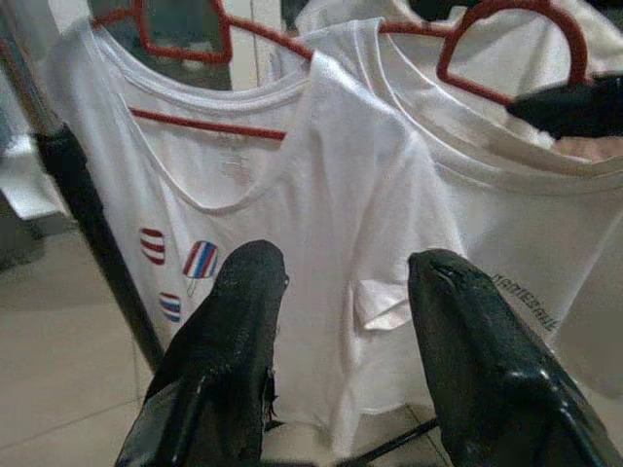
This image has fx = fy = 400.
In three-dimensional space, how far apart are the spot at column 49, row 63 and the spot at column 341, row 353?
372 mm

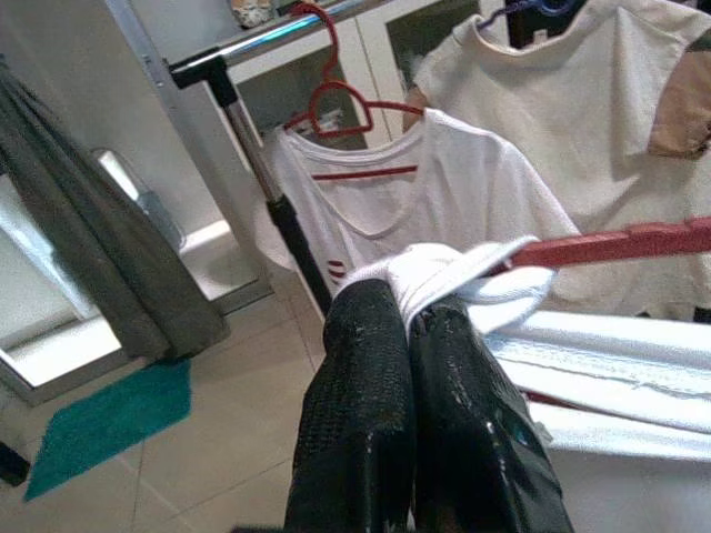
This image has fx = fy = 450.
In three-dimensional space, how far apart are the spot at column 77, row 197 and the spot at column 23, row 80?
324 mm

